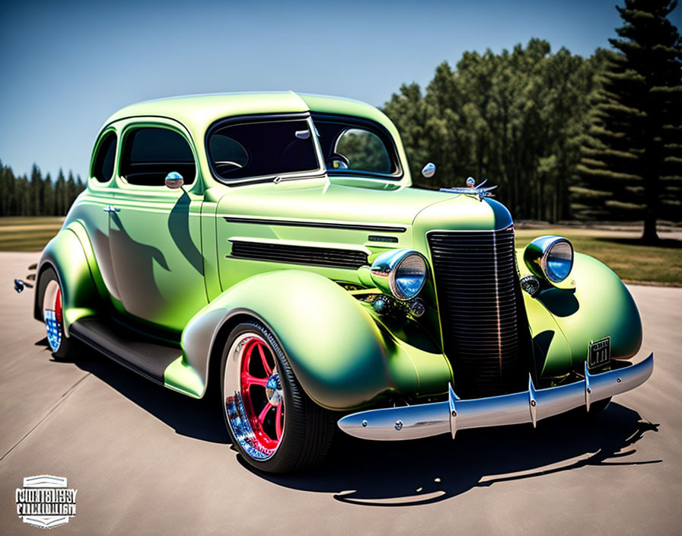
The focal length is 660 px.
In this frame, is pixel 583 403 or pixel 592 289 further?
pixel 592 289

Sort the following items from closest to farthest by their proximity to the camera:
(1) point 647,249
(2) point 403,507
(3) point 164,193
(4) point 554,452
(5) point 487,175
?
(2) point 403,507 → (4) point 554,452 → (3) point 164,193 → (1) point 647,249 → (5) point 487,175

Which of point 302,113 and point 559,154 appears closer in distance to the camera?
point 302,113

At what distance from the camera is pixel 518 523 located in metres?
2.95

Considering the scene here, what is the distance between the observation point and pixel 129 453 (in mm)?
3773

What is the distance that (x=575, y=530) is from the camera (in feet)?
9.47

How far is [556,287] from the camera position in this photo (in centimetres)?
421

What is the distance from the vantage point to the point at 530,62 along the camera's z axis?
4916cm

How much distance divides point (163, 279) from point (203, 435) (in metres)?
1.24

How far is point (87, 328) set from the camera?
17.1 ft

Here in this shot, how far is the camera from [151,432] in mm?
4113

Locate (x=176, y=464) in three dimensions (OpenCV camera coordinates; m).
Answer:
(-0.91, 1.08, 3.62)

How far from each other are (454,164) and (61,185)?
1486 inches

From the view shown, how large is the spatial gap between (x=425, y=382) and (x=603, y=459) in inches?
48.8

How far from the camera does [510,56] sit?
51.3 meters

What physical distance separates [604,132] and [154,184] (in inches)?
1018

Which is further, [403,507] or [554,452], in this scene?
[554,452]

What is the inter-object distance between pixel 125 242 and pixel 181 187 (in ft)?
2.69

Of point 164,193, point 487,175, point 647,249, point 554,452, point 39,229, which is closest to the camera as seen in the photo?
point 554,452

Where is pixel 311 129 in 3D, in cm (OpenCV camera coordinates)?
(-21, -99, 470)

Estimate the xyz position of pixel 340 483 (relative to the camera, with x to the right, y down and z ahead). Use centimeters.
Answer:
(0, 110, 337)

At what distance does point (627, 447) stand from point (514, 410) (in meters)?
1.17

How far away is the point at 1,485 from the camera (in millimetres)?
3340
